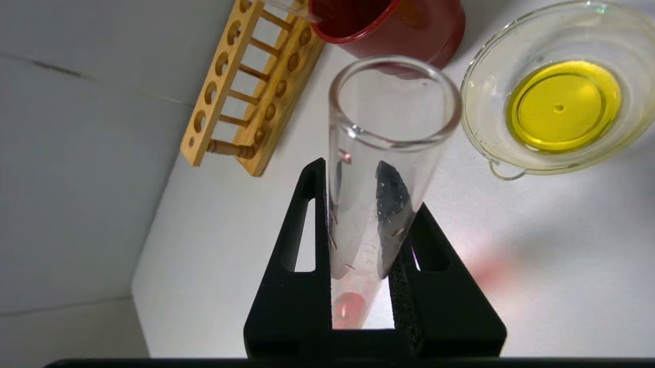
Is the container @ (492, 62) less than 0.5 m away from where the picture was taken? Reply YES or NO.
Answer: YES.
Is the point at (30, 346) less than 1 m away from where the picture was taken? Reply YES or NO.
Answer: YES.
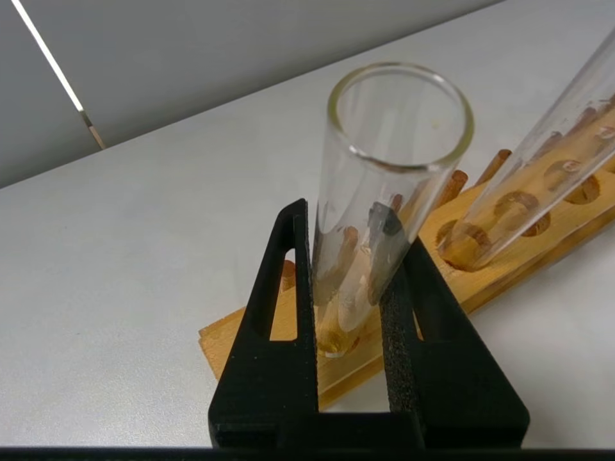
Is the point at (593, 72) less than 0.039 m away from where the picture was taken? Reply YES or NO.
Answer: NO.
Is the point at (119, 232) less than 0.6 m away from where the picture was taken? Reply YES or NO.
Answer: YES.
